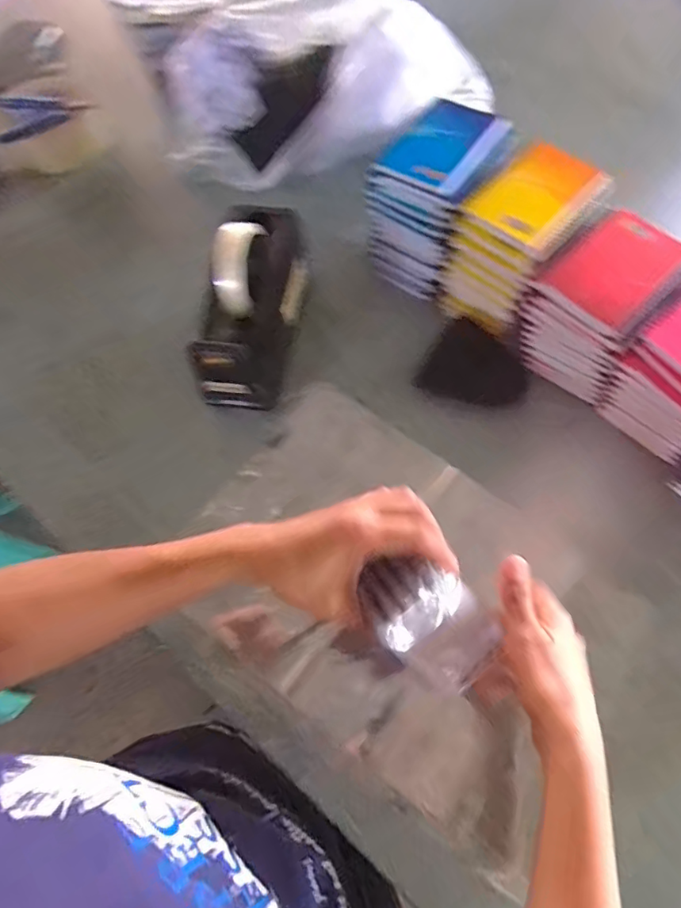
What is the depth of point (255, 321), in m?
0.516
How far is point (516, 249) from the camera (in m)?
0.524
